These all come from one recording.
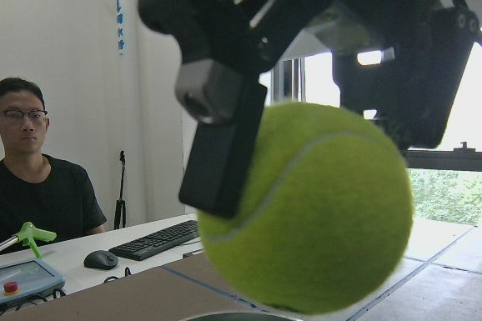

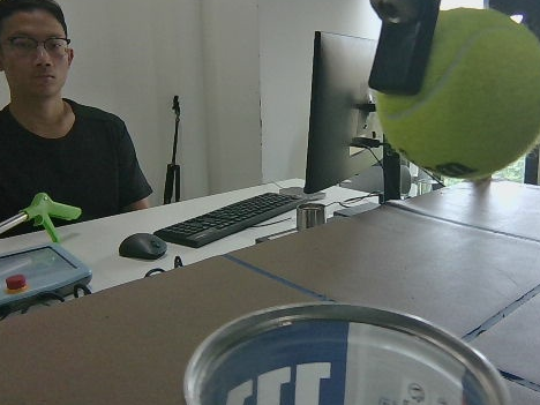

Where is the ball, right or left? Right
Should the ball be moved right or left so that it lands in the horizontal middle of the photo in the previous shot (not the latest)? Left
